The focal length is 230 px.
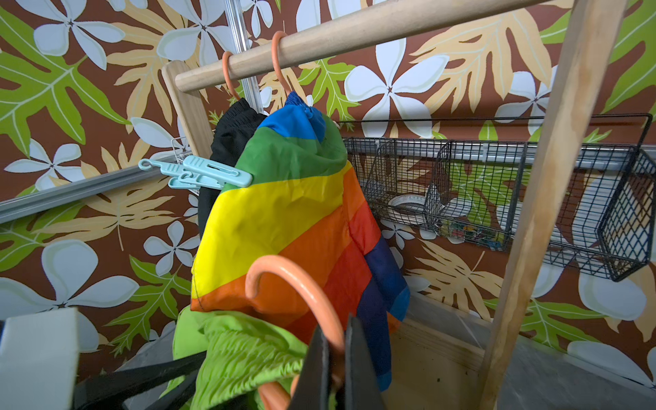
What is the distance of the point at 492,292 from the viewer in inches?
21.05

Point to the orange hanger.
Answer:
[301,281]

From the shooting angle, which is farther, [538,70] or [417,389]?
[417,389]

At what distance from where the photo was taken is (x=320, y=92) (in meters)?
0.603

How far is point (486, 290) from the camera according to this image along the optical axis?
542 mm

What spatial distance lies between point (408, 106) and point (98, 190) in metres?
0.681

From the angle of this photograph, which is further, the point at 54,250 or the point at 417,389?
the point at 54,250

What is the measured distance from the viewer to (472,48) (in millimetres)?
384

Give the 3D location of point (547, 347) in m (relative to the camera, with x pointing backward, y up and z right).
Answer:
(-0.494, -0.287, 0.475)

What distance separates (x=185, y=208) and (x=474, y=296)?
2.647ft

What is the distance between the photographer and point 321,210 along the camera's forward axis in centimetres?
31.8

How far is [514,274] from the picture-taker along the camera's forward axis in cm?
21.6

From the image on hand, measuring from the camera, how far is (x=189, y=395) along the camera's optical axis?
0.177m

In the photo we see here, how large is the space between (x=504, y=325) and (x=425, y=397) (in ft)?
0.939

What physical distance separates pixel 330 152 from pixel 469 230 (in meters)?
0.275

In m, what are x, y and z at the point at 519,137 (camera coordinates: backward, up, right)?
(-0.393, 0.107, 0.330)

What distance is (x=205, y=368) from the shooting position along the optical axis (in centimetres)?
16.1

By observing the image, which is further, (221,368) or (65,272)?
(65,272)
